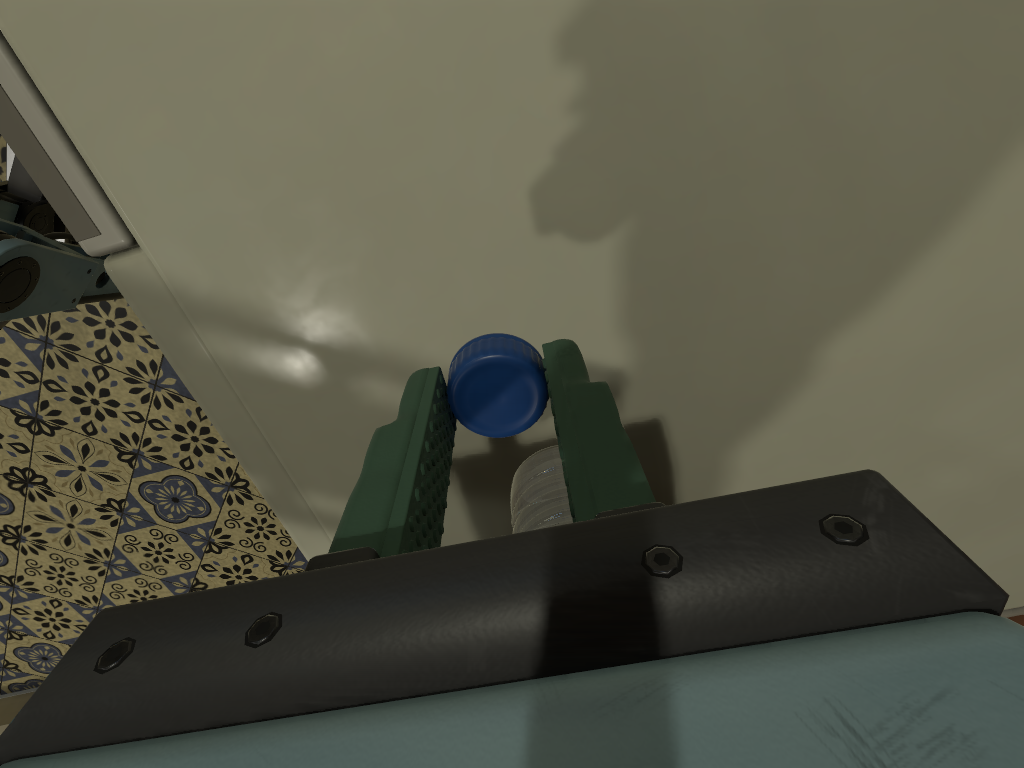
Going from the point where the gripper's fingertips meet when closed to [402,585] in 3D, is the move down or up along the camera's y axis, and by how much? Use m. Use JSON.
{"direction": "down", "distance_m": 0.027}

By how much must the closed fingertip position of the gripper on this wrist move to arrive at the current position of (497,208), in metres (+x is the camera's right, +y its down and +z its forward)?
(-0.002, -0.075, 0.055)

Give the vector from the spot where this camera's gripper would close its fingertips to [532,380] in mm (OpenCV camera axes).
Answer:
(10, 0, -11)

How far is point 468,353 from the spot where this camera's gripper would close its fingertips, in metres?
0.016

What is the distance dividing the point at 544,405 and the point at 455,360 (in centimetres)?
3.0

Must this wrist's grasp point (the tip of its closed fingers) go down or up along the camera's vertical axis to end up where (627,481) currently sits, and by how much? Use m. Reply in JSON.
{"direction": "down", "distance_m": 0.018}

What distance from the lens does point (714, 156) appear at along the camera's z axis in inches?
7.92

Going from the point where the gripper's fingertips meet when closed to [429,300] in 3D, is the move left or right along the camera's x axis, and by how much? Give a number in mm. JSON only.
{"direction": "left", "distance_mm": 34}

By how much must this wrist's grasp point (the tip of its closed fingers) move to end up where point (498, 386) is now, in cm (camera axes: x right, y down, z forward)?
(0.1, 0.2, -1.0)

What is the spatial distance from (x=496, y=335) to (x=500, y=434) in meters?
0.031

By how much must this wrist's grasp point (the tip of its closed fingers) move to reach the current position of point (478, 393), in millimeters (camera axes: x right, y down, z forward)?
(-5, 4, -9)

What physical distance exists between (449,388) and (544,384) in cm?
2.8

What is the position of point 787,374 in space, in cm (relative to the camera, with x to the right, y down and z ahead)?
(14.5, -0.5, 25.4)

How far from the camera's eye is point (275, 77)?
0.598ft

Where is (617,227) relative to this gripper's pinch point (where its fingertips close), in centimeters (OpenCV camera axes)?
(5.1, -6.8, 6.1)

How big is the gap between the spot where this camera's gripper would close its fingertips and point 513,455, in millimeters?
127

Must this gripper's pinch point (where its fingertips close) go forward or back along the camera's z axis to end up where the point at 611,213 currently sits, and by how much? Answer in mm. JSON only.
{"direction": "forward", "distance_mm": 58}

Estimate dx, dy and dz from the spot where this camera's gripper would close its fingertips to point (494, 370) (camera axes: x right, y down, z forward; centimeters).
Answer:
(-0.1, -0.3, -1.3)

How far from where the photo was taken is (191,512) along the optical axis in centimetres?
122.3

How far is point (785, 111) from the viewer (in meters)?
0.194
